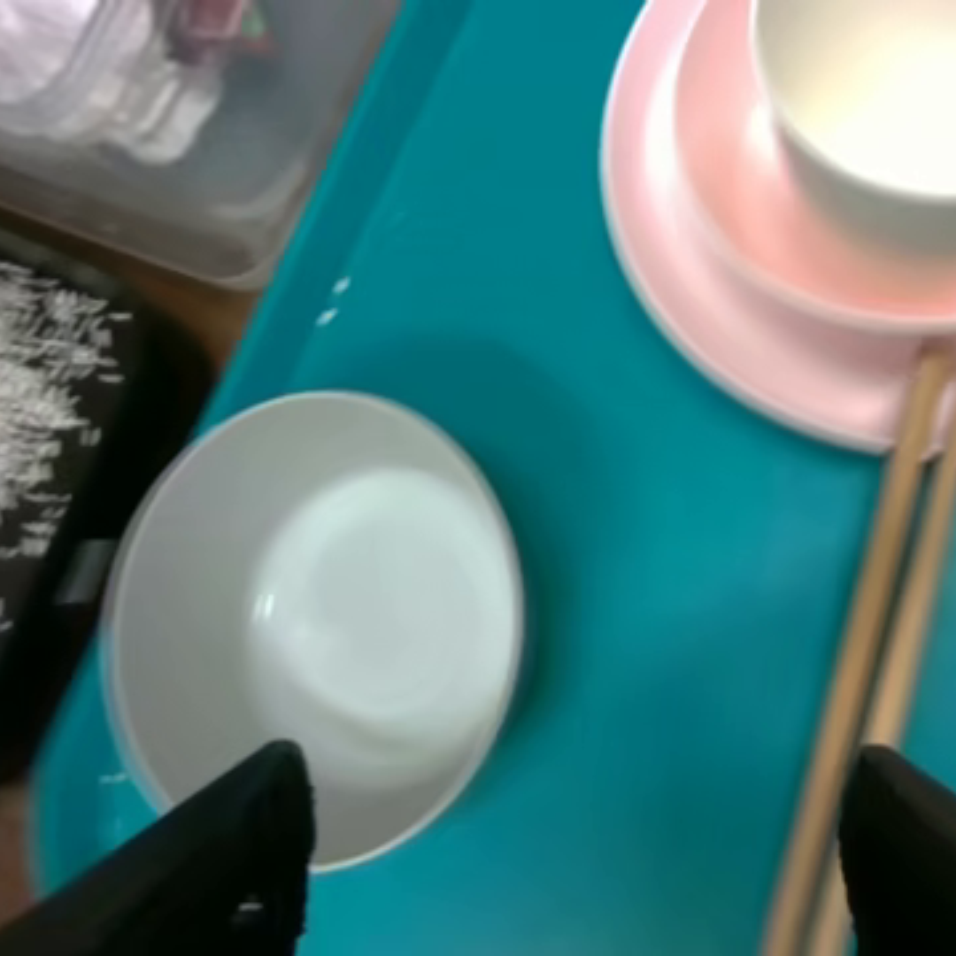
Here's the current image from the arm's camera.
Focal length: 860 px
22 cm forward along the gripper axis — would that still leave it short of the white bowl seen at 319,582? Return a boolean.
false

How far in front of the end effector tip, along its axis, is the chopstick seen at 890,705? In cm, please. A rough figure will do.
roughly 9 cm

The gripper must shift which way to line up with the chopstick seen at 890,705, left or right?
right

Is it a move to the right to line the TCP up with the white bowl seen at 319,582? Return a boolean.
false

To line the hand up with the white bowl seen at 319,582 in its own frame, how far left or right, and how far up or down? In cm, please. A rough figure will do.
8 cm left, 7 cm down

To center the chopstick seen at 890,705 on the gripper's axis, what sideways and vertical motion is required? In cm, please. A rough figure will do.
7 cm right, 6 cm down

